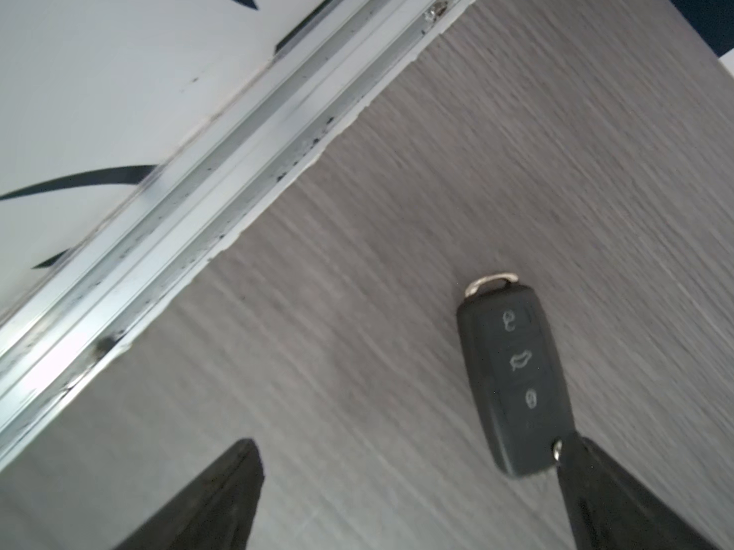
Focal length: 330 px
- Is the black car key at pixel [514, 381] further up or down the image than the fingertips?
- up
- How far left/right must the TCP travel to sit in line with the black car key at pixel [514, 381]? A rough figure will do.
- right by 4 cm
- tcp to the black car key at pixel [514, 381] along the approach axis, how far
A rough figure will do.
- 3 cm
